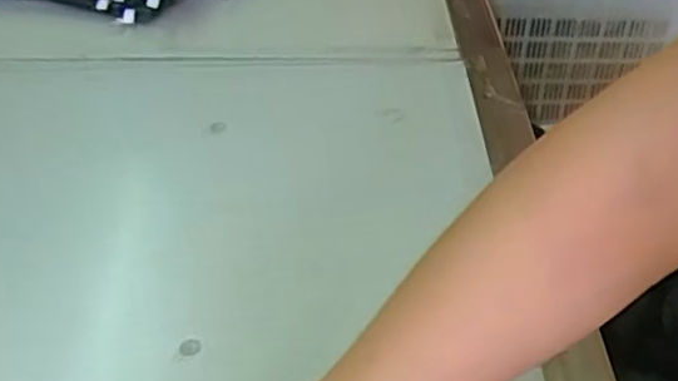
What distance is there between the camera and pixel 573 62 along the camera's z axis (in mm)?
1892

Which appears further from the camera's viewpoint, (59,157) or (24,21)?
(24,21)

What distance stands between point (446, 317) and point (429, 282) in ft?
0.055

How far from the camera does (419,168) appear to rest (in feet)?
2.287

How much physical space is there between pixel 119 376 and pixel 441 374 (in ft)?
0.899

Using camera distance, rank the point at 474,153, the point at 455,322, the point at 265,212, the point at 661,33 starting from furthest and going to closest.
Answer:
the point at 661,33 → the point at 474,153 → the point at 265,212 → the point at 455,322

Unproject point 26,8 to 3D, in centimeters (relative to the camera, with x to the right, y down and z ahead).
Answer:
(-31.8, -18.8, 85.0)

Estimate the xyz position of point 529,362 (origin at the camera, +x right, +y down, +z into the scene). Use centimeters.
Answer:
(8.2, 7.5, 32.8)

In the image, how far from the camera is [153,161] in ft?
2.207

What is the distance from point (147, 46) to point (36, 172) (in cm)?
20.8

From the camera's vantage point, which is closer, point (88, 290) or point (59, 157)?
point (88, 290)

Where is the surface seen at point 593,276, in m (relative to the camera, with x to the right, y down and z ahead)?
(0.102, 0.035, 0.304)

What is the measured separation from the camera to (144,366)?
0.532 m

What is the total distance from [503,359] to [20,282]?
0.379m

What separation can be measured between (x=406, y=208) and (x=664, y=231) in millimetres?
389

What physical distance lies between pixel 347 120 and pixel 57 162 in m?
0.246

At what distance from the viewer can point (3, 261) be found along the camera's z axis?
1.937ft

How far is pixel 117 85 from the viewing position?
0.749 metres

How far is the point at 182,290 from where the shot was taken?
57.9 centimetres

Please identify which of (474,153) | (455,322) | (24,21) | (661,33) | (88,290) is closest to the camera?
(455,322)

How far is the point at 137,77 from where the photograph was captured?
2.520 ft

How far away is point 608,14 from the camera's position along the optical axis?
183.9 centimetres

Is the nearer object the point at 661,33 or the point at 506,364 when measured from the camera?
the point at 506,364
